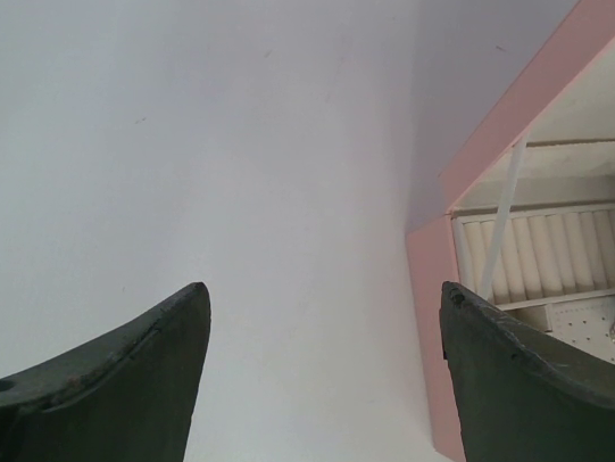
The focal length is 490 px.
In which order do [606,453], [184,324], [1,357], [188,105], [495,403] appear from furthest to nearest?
1. [188,105]
2. [1,357]
3. [184,324]
4. [495,403]
5. [606,453]

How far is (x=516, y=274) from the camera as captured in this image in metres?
0.338

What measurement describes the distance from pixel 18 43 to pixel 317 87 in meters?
0.231

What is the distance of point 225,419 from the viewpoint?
350 millimetres

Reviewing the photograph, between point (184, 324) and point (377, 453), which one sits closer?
point (184, 324)

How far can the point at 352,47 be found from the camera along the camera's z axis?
16.84 inches

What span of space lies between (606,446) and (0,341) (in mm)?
372

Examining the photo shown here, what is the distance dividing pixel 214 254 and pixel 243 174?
2.64 inches

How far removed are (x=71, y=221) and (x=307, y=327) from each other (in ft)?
0.620

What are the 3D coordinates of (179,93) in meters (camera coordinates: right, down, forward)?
(-0.101, -0.108, 0.392)

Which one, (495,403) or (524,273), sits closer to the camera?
(495,403)

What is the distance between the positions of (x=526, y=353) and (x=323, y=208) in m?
0.310

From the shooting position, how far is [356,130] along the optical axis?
0.413 m

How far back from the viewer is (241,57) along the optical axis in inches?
16.03

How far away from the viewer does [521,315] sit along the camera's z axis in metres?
0.331

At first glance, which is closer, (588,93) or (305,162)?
(588,93)

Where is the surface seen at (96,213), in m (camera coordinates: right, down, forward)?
(-0.154, -0.013, 0.363)

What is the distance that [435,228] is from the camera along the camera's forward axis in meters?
0.346

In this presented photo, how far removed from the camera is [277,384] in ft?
1.186

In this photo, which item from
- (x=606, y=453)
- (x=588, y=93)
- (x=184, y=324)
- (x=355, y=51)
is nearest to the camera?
(x=606, y=453)

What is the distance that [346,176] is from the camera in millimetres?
403

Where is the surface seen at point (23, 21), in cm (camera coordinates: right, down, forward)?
(-21.7, -16.0, 38.1)

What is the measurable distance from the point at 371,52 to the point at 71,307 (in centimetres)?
31.7
